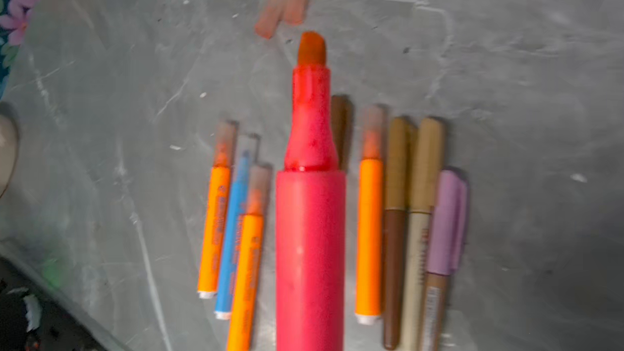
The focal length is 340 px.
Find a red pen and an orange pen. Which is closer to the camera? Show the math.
Red pen: pixel (312, 176), depth ≈ 6.8 cm
Orange pen: pixel (215, 224), depth ≈ 26.8 cm
Depths: 6.8 < 26.8
Closer to the camera: red pen
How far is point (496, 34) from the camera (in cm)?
21.4
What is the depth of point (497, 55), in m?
0.212
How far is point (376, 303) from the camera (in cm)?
20.9
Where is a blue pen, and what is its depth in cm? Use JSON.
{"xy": [248, 144], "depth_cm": 27.2}
